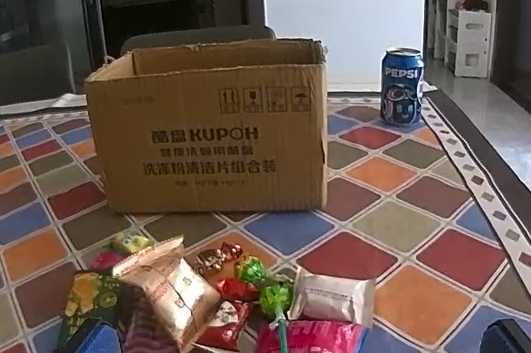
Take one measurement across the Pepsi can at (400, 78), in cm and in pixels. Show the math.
Real size ~ 11.9 cm
Edges: (397, 126), (403, 46)
Size in the image = sqrt((403 - 397)**2 + (126 - 46)**2) = 80 px
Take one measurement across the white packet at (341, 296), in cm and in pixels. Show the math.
Real size ~ 5.9 cm
Edges: (294, 291), (374, 301)
Size in the image = sqrt((374 - 294)**2 + (301 - 291)**2) = 81 px
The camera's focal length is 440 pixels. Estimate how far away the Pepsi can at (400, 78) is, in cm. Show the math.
Distance = focal length * real size / size in the image = 440 * 11.9 / 80 = 65.5 cm
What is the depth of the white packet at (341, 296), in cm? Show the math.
Distance = focal length * real size / size in the image = 440 * 5.9 / 81 = 32.0 cm
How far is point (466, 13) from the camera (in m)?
3.286
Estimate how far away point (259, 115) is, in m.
0.388
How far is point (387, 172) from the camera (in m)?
0.517
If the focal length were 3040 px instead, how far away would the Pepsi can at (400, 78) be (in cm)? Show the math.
Distance = focal length * real size / size in the image = 3040 * 11.9 / 80 = 452.2 cm
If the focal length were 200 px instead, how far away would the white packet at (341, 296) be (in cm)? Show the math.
Distance = focal length * real size / size in the image = 200 * 5.9 / 81 = 14.6 cm
